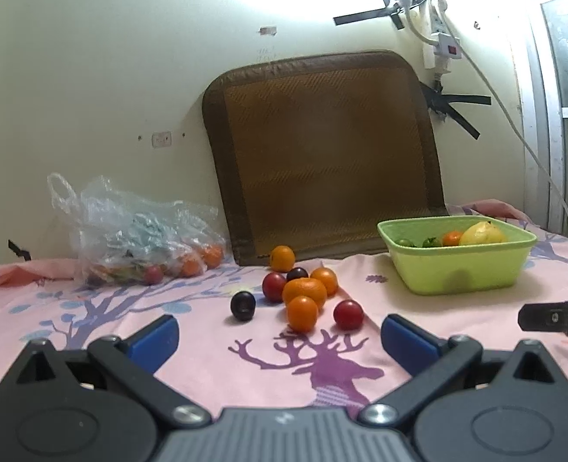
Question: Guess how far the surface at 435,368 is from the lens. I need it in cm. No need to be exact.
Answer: 7cm.

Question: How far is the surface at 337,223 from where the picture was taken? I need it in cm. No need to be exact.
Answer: 52cm.

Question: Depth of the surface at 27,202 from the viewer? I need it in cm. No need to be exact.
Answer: 48cm.

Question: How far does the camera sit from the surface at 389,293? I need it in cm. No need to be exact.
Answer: 31cm.

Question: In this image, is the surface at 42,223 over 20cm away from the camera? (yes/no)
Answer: Yes.

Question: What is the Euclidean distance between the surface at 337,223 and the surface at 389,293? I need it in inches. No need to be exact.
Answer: 9in.

